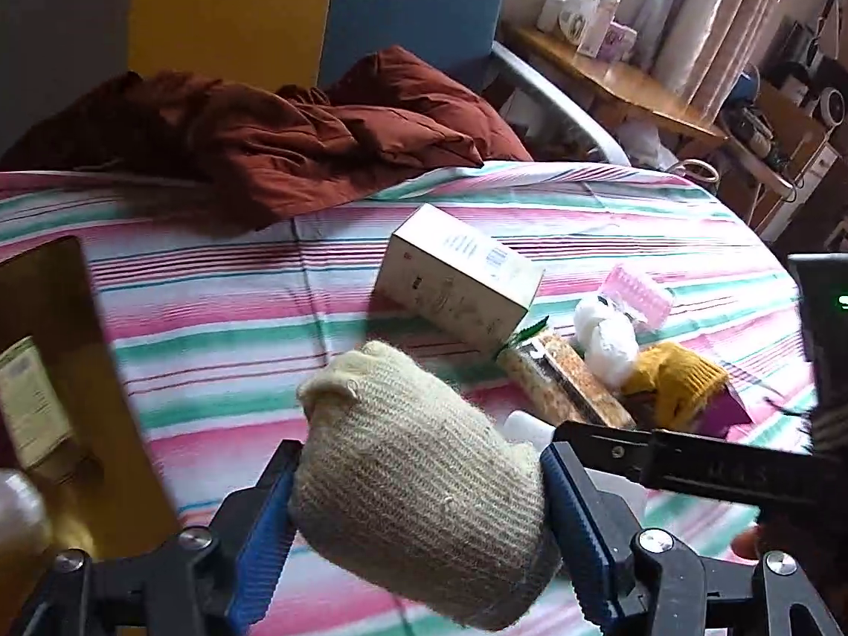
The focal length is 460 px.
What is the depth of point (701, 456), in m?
0.123
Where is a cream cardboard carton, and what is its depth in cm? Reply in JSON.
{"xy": [459, 284], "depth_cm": 28.5}
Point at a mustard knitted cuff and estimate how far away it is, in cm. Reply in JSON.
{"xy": [679, 377], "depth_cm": 27.6}
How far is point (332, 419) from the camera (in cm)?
9.8
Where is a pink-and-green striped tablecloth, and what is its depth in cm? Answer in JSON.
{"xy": [247, 328], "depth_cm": 26.7}
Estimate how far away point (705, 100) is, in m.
1.248
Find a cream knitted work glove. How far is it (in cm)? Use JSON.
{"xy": [418, 484], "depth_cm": 9.0}
